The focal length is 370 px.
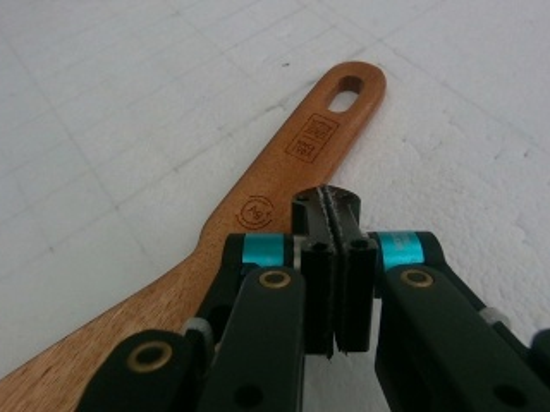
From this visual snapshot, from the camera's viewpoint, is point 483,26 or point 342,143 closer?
point 342,143

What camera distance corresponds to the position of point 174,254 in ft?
0.390

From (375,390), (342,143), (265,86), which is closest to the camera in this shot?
(375,390)

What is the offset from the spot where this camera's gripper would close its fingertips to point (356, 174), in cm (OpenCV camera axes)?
(1.7, -1.9, 1.7)

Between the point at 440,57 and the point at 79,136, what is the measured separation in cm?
15.0

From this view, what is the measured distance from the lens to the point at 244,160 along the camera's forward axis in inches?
5.32

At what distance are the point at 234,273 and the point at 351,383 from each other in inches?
1.89

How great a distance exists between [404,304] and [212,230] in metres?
0.056

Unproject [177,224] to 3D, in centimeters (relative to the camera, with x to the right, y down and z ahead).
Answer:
(-3.2, 0.6, 12.4)

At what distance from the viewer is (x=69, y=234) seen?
0.409 ft

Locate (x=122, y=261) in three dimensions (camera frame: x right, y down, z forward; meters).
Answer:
(-0.048, 0.018, 0.119)

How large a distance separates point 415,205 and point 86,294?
0.107 meters

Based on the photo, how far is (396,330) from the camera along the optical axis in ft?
0.214

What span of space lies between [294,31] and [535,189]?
0.116 m

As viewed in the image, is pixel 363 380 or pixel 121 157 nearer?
pixel 363 380

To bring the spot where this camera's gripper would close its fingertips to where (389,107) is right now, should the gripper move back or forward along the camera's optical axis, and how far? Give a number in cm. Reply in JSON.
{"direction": "forward", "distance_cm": 3.1}

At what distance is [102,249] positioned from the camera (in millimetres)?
121

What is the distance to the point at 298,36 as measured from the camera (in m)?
0.166

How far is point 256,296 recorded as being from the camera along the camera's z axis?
0.214 feet

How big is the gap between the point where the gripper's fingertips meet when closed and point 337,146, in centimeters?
3.3

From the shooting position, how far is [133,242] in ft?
0.400

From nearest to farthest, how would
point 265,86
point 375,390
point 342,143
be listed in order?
1. point 375,390
2. point 342,143
3. point 265,86

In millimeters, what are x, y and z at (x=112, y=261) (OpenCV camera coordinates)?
(-51, 18, 119)

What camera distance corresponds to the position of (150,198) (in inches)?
5.11

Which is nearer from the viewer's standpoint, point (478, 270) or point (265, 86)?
point (478, 270)

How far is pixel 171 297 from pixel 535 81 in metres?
0.157

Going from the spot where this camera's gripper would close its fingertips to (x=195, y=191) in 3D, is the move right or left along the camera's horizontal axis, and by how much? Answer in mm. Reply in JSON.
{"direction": "left", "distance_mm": 39}
